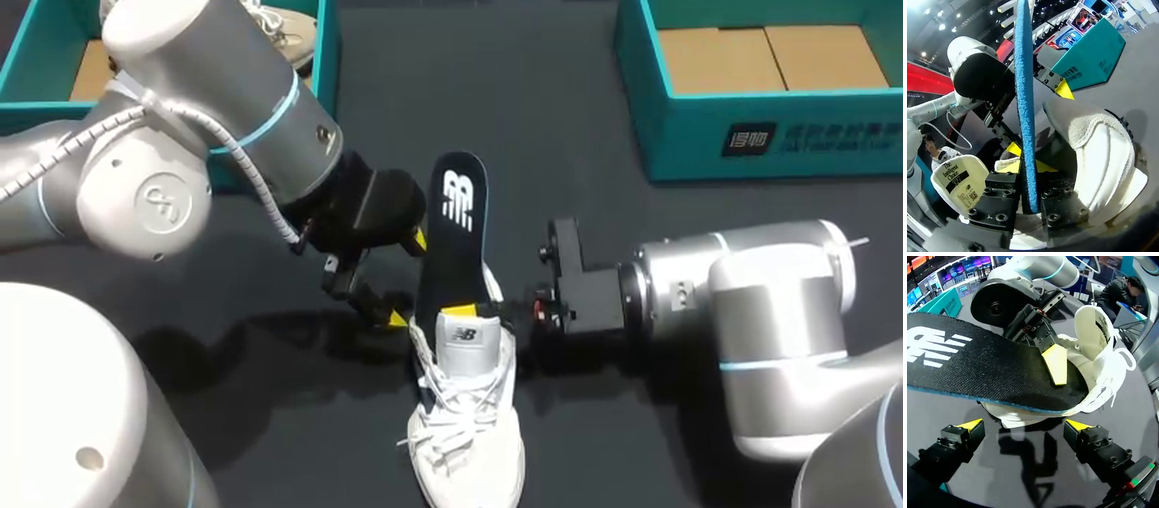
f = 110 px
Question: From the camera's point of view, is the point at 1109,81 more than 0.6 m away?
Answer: nope

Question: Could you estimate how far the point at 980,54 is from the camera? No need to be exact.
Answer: 0.10 m

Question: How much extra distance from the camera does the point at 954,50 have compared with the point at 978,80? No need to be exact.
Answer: 0.05 m

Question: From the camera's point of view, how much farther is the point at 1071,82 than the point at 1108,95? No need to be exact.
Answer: 0.20 m

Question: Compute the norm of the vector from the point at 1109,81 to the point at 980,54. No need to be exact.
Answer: 0.32 m

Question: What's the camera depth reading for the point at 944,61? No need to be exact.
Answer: 3.58 m

